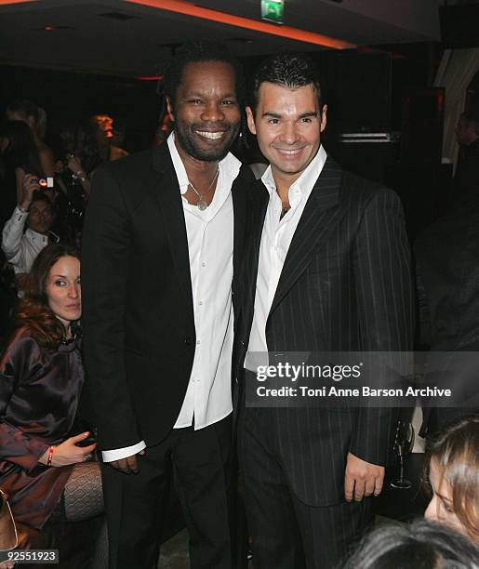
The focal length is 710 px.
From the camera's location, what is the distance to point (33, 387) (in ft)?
7.47

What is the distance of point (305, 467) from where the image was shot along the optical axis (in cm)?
178

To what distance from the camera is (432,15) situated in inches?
356

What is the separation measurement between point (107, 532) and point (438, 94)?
6.82 meters

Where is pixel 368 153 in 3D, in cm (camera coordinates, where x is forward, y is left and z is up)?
(736, -135, 136)

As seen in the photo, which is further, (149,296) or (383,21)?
(383,21)

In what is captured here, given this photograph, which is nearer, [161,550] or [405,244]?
[405,244]

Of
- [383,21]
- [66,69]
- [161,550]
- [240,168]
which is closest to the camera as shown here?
[240,168]

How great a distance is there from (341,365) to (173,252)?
1.67 ft

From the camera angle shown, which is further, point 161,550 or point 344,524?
point 161,550

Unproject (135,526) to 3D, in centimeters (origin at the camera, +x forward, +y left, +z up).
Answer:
(195, 29, -67)

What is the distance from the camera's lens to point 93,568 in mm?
2297

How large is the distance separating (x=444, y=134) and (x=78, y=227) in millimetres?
6607

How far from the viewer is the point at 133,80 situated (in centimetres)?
1341

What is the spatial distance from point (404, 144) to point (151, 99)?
7164 mm

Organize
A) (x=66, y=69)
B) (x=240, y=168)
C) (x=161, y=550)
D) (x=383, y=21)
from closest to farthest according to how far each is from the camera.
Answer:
(x=240, y=168) → (x=161, y=550) → (x=383, y=21) → (x=66, y=69)

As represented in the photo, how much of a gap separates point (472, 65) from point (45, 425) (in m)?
8.53

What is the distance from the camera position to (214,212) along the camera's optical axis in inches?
73.9

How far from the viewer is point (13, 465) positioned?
2.25 meters

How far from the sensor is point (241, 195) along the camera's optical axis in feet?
6.45

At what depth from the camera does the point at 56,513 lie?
226 cm

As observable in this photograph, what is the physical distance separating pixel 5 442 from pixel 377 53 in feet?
17.8

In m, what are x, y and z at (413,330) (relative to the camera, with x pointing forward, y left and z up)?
(1.72, -0.42, -0.11)
